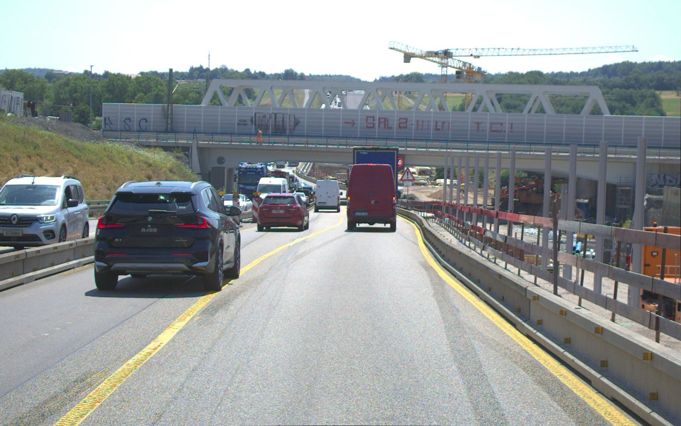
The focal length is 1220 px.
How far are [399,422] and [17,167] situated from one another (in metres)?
64.7

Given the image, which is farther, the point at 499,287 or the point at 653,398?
the point at 499,287

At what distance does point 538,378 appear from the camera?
32.8 ft

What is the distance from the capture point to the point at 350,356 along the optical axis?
11168 mm

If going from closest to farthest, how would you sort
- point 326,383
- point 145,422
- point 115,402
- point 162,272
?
point 145,422
point 115,402
point 326,383
point 162,272

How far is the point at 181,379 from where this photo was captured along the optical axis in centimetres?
969

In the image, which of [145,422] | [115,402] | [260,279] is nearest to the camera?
[145,422]

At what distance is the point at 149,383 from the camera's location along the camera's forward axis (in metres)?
9.38

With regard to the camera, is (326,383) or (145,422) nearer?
(145,422)

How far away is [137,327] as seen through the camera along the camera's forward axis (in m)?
13.1

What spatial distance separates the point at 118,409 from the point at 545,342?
545cm

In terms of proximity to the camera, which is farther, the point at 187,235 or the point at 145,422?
the point at 187,235

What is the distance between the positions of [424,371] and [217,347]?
2.20m

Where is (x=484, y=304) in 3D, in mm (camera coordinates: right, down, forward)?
(1979, 1284, 16459)

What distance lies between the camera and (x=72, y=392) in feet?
29.5

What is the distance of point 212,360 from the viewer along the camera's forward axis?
426 inches

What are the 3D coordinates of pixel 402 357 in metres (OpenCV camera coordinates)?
(0.59, 1.35, 11.11)

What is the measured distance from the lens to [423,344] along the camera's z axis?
12059mm

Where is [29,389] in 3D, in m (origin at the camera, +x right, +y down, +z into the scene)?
(-2.34, 1.36, 9.23)

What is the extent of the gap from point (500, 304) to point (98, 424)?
9.49 metres

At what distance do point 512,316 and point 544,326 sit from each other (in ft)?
7.20

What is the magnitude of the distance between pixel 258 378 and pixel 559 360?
2975 millimetres

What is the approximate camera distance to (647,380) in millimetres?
8508
